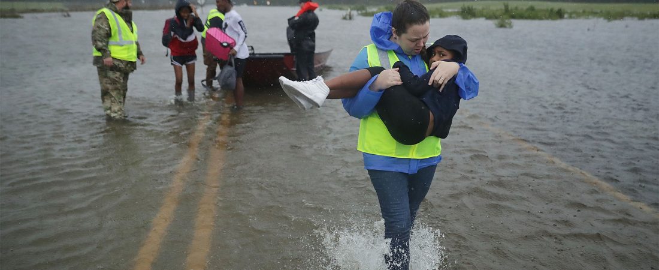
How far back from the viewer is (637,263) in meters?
3.89

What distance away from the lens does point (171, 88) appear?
445 inches

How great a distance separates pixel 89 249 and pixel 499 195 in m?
3.91

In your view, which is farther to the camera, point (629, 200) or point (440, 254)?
point (629, 200)

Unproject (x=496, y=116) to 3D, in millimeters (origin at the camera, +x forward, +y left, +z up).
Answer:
(9023, -3066, 347)

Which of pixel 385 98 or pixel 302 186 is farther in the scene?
pixel 302 186

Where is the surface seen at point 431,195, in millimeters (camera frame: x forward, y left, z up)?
(5156, -1073, -632)

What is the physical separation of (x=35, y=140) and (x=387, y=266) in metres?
5.93

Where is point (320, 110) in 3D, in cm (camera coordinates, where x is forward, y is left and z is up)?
(920, 16, 47)

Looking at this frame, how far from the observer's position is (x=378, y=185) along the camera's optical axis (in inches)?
119

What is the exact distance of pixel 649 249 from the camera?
411cm

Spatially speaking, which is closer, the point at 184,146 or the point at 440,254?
the point at 440,254

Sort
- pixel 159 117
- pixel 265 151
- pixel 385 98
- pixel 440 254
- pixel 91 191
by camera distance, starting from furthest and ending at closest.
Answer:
pixel 159 117 → pixel 265 151 → pixel 91 191 → pixel 440 254 → pixel 385 98

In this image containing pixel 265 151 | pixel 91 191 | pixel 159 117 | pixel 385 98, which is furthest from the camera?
pixel 159 117

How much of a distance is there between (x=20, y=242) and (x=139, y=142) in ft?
9.28

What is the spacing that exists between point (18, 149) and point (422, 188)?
5.84 metres

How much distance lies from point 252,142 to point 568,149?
445 cm

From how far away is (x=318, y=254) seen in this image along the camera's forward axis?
12.7 feet

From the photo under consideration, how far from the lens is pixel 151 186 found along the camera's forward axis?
5180mm

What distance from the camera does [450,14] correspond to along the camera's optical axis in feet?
194

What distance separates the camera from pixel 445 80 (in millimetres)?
2699

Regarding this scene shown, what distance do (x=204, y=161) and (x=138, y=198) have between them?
129cm

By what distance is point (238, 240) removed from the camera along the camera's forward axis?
4062 mm
